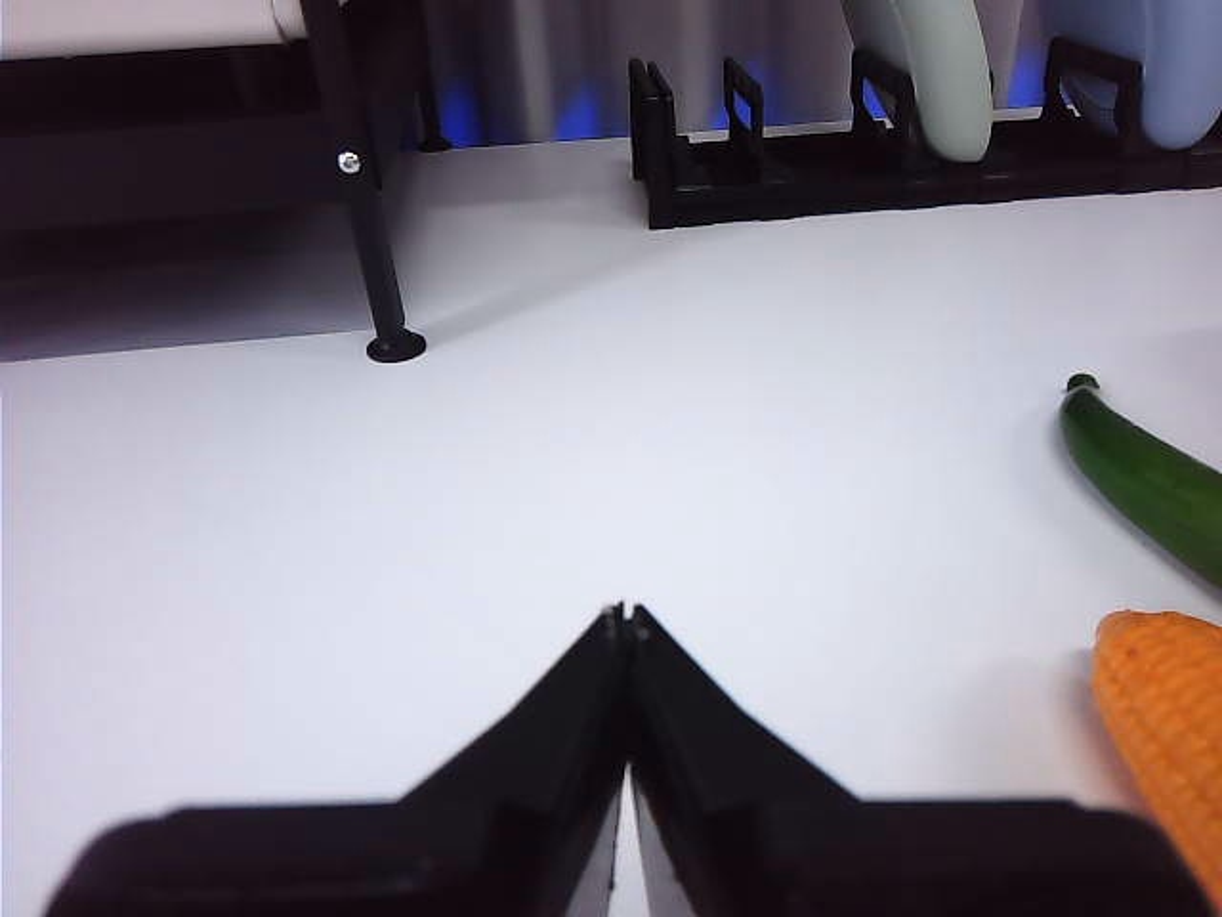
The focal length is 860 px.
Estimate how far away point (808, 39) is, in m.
0.731
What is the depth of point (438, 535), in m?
0.314
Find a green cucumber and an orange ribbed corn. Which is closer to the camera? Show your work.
Green cucumber: pixel (1169, 491), depth ≈ 28.0 cm
Orange ribbed corn: pixel (1156, 679), depth ≈ 20.3 cm
Compare the depths: 20.3 < 28.0
Closer: orange ribbed corn
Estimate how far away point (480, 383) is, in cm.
40.4
